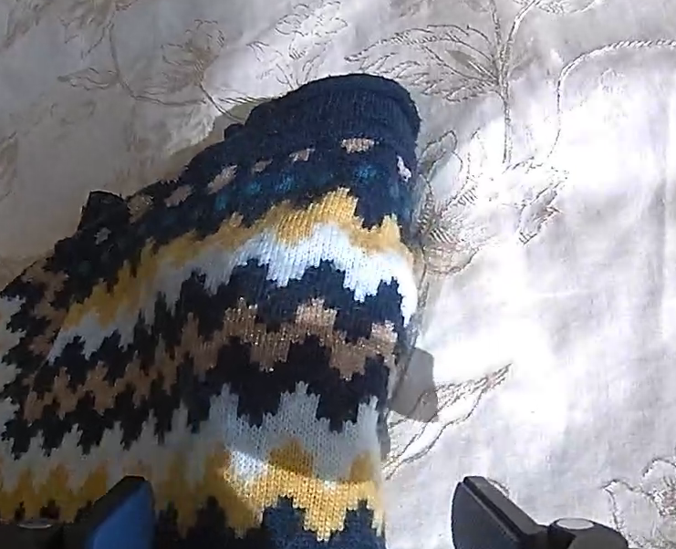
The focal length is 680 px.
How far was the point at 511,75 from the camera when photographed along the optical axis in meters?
0.23

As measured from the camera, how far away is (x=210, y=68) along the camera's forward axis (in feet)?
1.01

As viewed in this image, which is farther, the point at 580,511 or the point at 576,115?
the point at 576,115

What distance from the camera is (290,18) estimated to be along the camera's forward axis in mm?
297

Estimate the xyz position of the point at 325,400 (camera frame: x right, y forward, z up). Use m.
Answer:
(-0.003, 0.155, -0.029)

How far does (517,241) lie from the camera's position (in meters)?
0.21

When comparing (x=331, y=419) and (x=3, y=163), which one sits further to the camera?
(x=3, y=163)

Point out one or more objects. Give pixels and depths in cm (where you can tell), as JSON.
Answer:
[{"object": "embroidered bedspread", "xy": [661, 102], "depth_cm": 20.1}, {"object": "sweater", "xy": [205, 330]}]

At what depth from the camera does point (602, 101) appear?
0.691 ft

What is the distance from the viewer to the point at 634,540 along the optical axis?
0.505 feet

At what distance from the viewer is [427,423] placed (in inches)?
7.60

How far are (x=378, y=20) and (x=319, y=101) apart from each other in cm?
7.0

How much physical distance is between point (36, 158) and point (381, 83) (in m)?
0.21

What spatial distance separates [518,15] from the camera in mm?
239

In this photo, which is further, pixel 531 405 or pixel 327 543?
pixel 531 405

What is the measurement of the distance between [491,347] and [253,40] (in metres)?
0.19

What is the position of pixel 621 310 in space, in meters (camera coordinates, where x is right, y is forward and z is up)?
(0.081, 0.183, -0.009)

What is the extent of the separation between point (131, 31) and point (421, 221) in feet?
0.73
